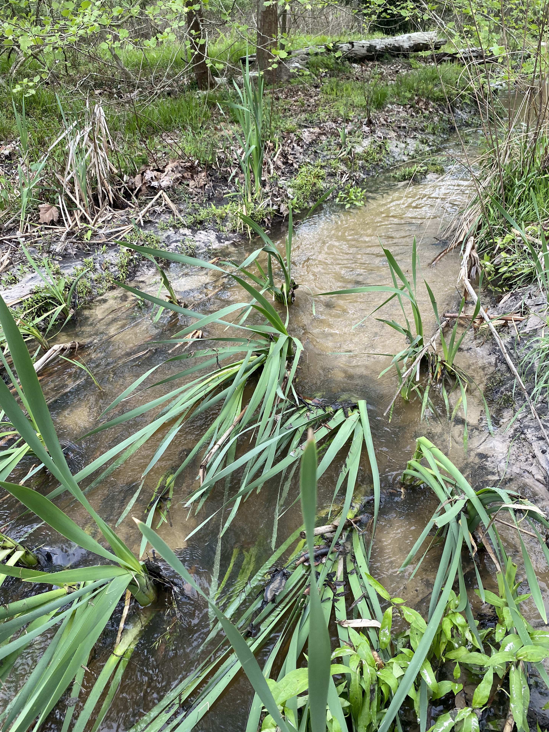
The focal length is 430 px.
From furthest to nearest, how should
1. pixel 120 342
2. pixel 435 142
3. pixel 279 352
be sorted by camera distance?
pixel 435 142
pixel 120 342
pixel 279 352

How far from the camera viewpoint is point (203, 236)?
4046 mm

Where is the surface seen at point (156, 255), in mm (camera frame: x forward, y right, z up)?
(1672, -458, 429)

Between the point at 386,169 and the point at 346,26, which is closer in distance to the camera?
the point at 386,169

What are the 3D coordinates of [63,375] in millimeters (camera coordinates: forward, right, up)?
(2729, -1343, -64)

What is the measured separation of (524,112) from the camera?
3.62m

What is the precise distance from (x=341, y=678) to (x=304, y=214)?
4.07 meters

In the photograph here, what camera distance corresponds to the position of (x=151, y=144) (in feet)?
15.5

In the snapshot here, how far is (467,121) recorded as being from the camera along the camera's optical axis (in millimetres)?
6897

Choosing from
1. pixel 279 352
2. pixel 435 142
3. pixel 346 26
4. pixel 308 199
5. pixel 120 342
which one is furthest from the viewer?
pixel 346 26

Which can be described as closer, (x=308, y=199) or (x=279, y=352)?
(x=279, y=352)

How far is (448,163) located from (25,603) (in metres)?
5.83

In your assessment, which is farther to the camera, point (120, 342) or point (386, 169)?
point (386, 169)

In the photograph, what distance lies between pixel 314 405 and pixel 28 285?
8.36 ft

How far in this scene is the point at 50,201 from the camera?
13.2 ft

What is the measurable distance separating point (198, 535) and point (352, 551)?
62 centimetres

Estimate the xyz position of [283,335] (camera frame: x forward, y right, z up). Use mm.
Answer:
(2107, 46, 151)

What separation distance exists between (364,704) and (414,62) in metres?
10.2

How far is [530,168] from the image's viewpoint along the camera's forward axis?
3.05m

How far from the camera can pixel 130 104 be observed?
5147 mm

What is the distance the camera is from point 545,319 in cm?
217

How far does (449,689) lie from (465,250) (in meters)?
2.91

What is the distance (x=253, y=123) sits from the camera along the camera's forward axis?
3613 mm
